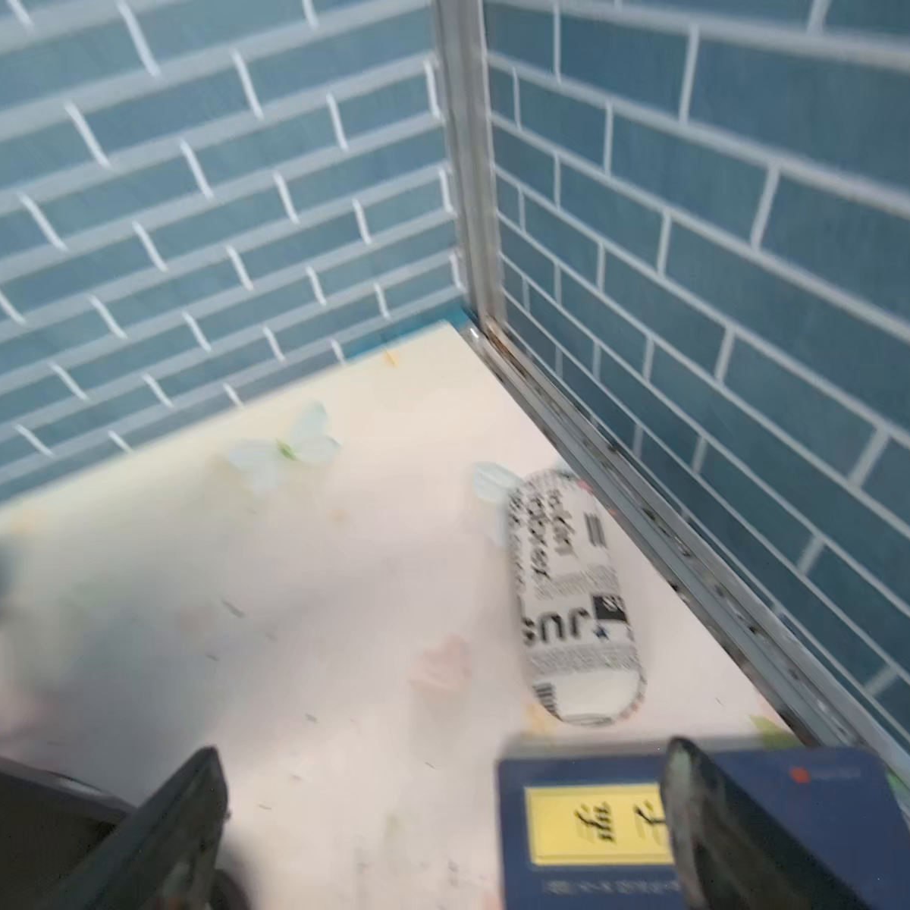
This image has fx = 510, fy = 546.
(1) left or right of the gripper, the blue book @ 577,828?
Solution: right
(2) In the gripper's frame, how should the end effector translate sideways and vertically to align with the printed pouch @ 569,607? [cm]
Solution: right by 8.3 centimetres, down by 11.9 centimetres
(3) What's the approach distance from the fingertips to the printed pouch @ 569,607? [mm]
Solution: 182 millimetres
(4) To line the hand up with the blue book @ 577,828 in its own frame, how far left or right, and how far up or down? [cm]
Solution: right by 7.3 centimetres, down by 17.8 centimetres
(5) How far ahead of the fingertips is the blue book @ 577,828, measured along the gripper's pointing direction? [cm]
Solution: 9.5 centimetres
